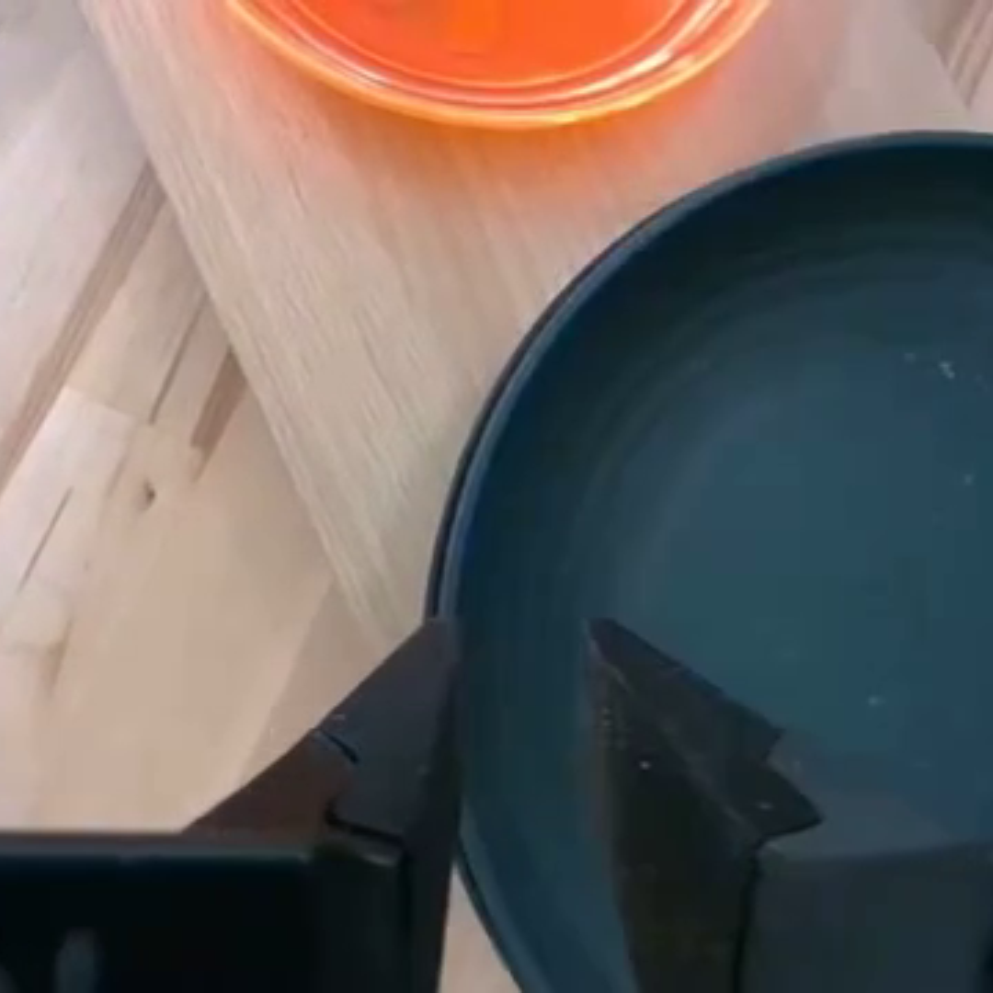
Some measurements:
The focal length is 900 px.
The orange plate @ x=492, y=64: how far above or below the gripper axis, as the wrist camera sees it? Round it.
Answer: 0.08 m up
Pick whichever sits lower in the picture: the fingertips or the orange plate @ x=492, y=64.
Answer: the fingertips
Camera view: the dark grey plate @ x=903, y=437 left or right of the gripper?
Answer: right
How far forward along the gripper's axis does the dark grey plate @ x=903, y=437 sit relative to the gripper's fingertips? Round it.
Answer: 0.08 m
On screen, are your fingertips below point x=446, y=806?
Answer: no
